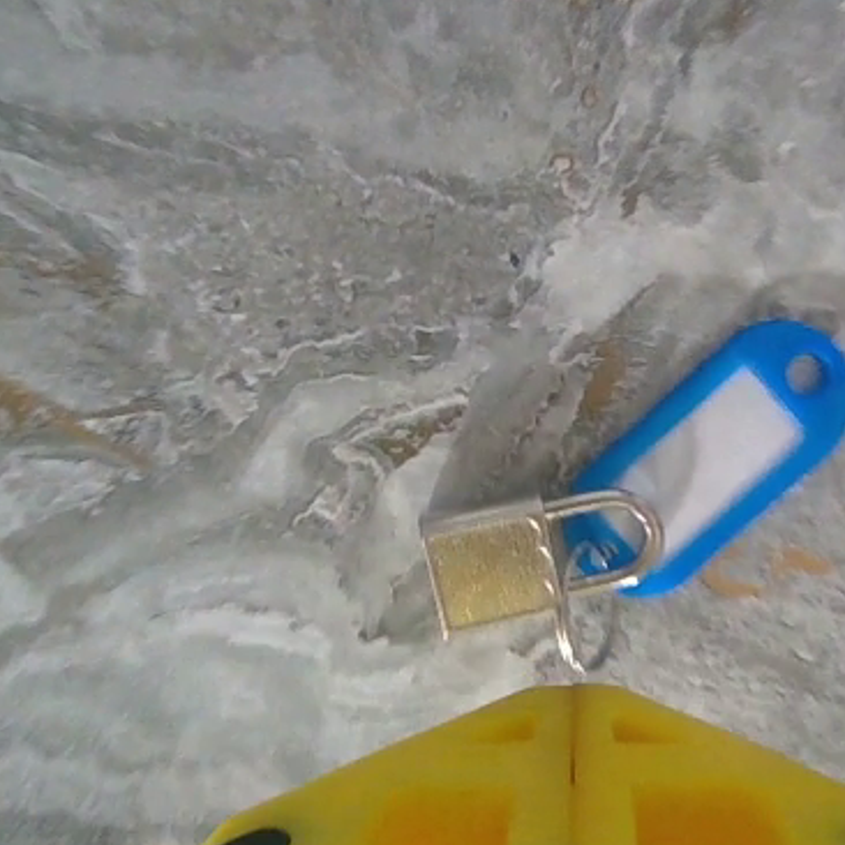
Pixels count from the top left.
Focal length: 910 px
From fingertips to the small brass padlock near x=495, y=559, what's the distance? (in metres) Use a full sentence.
Distance from the claw tips to the small brass padlock near x=495, y=559 is estimated at 0.036 metres.
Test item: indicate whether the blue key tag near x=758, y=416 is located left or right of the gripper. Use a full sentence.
Relative to the end effector, the blue key tag near x=758, y=416 falls on the right.
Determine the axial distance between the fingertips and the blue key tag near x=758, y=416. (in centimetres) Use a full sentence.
The forward distance from the fingertips along the approach axis to the blue key tag near x=758, y=416 is 5.1 centimetres.
